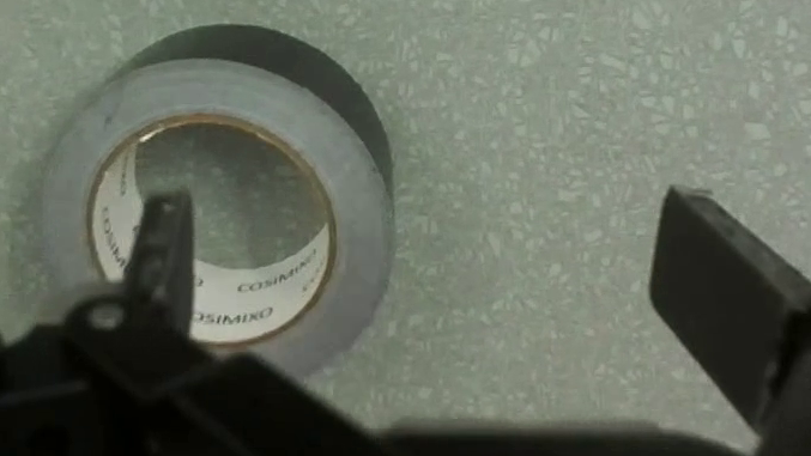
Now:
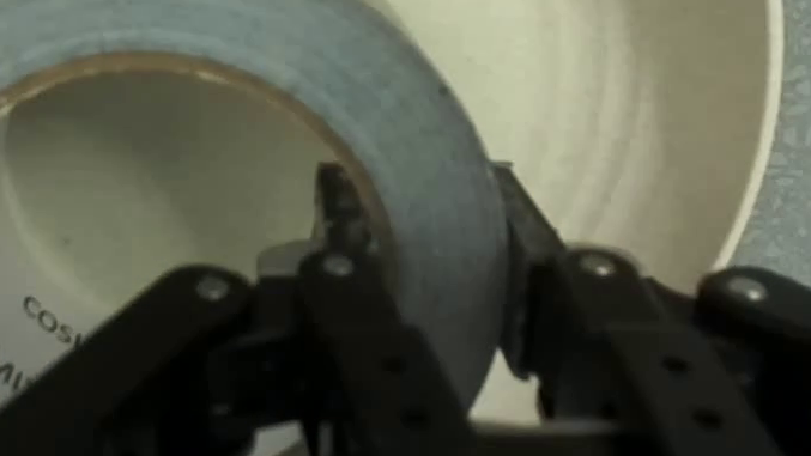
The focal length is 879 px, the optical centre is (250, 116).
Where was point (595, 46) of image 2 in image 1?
out of view
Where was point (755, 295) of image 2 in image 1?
on the gripper
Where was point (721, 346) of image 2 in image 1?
on the gripper
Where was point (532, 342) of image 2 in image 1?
on the gripper
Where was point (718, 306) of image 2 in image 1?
on the gripper
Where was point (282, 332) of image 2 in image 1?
on the gripper
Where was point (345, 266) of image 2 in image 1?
on the gripper
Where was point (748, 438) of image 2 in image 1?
on the gripper
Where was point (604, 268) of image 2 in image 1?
on the gripper
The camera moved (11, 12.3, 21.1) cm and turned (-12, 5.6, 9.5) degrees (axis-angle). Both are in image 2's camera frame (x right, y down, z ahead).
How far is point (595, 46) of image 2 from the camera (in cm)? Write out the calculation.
In image 1: out of view, so can't triangulate
Depth by eye ≈ 19.1 cm
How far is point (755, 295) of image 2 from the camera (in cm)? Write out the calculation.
In image 1: it moves with the camera, so can't triangulate
Depth by eye ≈ 11.6 cm
